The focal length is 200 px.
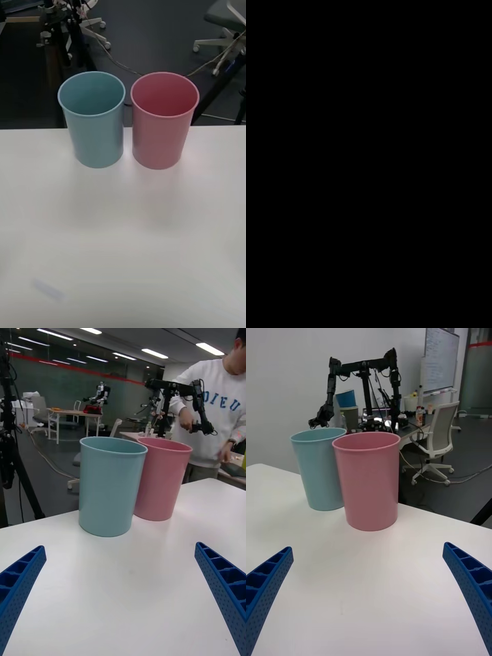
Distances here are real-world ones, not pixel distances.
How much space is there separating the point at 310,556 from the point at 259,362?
1.613 m

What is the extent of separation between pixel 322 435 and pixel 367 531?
349mm

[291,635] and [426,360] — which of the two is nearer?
[291,635]

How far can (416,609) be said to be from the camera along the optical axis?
13.41 inches

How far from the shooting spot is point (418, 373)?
11.365 feet

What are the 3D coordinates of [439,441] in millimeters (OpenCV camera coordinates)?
(881, -635, 2419)

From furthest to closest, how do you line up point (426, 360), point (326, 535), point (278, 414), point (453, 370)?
point (453, 370), point (426, 360), point (278, 414), point (326, 535)

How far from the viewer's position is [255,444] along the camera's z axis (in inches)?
61.27

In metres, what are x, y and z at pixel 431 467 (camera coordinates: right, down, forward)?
(0.830, -0.343, 2.598)

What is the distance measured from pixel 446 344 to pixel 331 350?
2.646 meters

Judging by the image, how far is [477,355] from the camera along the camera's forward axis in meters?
5.706

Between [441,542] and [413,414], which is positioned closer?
[441,542]

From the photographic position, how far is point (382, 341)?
98.83 inches

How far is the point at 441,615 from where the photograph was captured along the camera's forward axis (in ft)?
1.083

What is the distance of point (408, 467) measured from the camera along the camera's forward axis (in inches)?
118.87

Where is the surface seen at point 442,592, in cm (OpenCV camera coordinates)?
(13.8, 18.1, 36.5)

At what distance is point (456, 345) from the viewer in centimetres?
388.0

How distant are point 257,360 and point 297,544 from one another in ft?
5.107

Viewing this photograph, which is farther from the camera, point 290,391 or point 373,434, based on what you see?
point 290,391

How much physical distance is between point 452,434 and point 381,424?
4.118 meters

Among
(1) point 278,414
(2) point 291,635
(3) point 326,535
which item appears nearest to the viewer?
(2) point 291,635

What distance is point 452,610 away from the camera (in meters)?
0.335

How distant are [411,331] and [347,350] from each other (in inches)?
62.21
